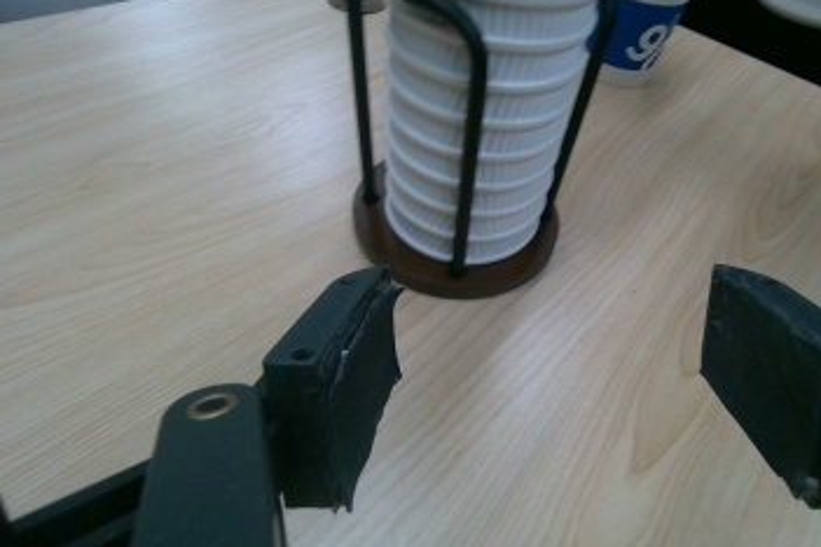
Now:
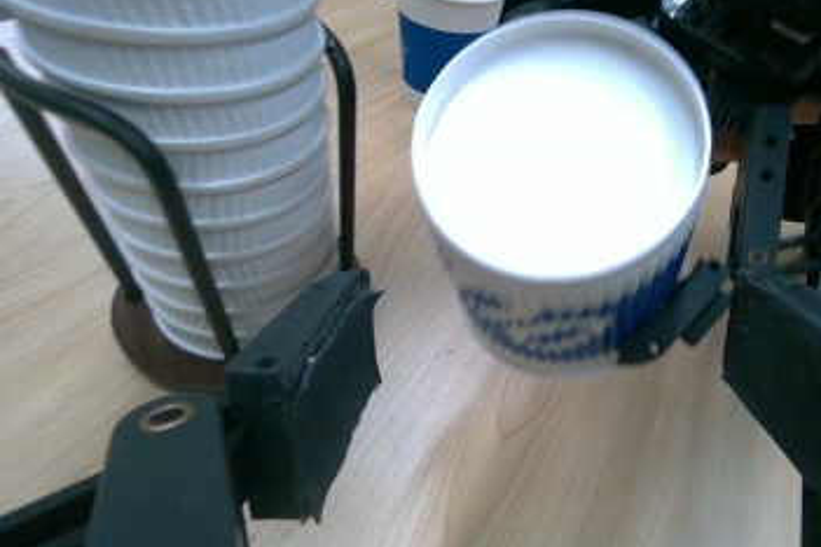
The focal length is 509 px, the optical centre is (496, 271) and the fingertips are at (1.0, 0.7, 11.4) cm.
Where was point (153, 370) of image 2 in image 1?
[384, 262]
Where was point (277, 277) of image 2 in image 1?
[508, 213]
